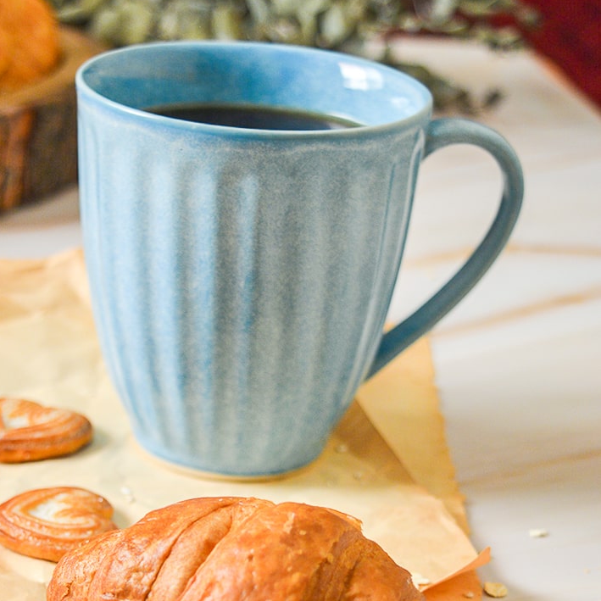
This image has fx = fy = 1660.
**If I'm looking through this camera, how far away is the brown parchment paper at <67, 371>? Tell me briefly.**
That's 51.2 centimeters.

**I'd like the distance from the camera to the mug rim at <247, 49>. Tell me briefly.**
The mug rim at <247, 49> sits about 46.6 centimeters away.

**Checking: how far is the brown parchment paper at <67, 371> from the blue ceramic mug at <257, 240>? Tell me briefly.**
Around 11.5 centimeters, point to point.

**camera to the blue ceramic mug at <257, 240> distance pls
Tell me briefly.**
About 41.6 centimeters.

**Along the camera's optical axis, how much farther is the point at <204, 147> than the point at <289, 599>? Tell me briefly.**
Close to 5.6 centimeters.

**Let me check the distance from the point at <277, 252> to the point at <289, 599>. Tell me briefly.**
Best guess: 10.6 centimeters.

**need distance the heart-shaped palmier cookie at <50, 521> to the mug rim at <247, 49>
Tell me briefly.**
Approximately 14.6 centimeters.

